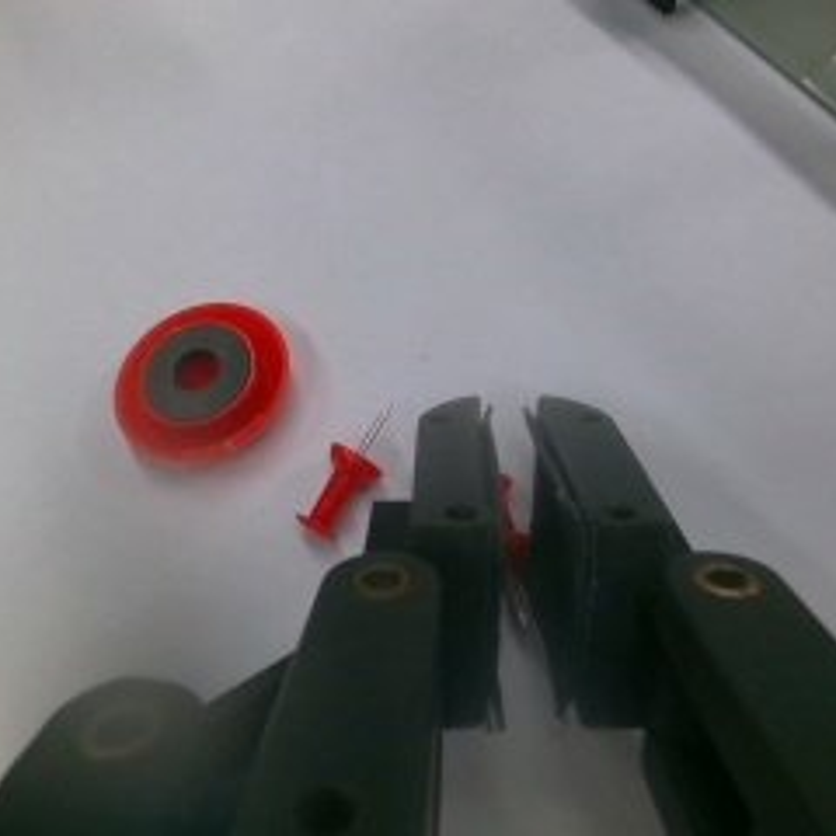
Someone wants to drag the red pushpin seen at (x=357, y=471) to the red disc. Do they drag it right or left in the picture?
left
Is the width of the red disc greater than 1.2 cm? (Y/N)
Y
